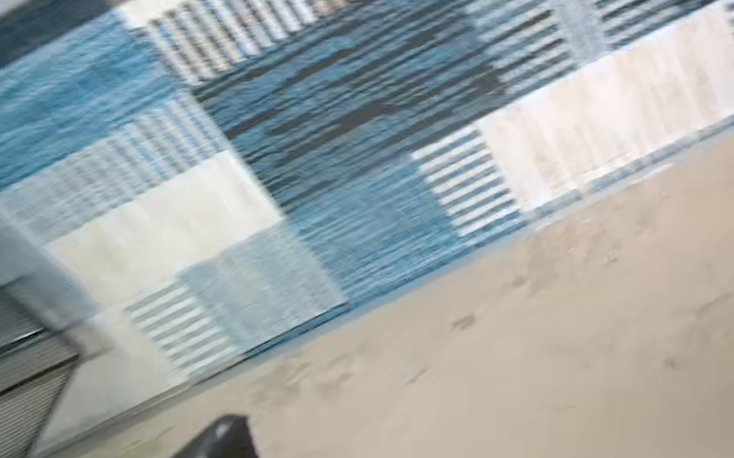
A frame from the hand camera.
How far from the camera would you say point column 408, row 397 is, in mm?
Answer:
Roughly 506 millimetres
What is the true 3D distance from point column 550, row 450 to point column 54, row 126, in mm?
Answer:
Roughly 494 millimetres
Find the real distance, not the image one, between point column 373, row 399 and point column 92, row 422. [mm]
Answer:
Roughly 405 millimetres
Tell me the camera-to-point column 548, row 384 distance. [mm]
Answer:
Roughly 424 millimetres
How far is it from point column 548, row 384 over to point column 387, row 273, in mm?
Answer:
Roughly 258 millimetres
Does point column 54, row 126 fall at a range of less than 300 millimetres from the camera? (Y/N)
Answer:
N
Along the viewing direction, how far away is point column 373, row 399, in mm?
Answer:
Roughly 530 millimetres
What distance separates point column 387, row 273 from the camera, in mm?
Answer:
Roughly 652 millimetres
